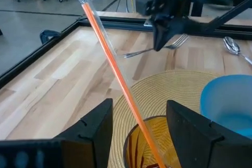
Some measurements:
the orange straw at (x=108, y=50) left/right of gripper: left
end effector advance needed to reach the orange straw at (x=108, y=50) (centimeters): 10.5
